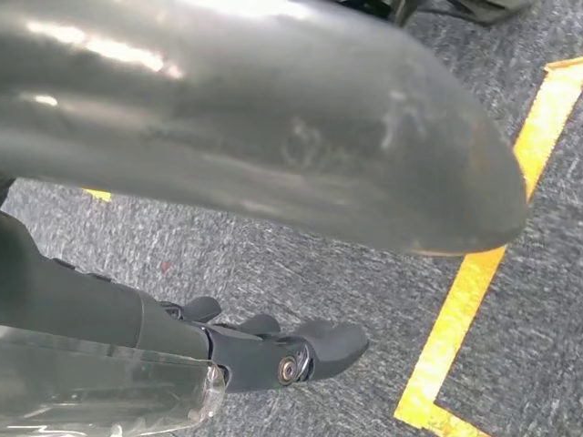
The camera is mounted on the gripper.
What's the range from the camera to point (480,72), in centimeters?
about 61 cm

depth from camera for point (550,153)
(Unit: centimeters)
about 57 cm

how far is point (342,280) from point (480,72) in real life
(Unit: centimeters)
about 38 cm

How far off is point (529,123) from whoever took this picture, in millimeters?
about 580 mm

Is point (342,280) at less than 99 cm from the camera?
yes

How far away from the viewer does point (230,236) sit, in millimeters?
about 792 mm

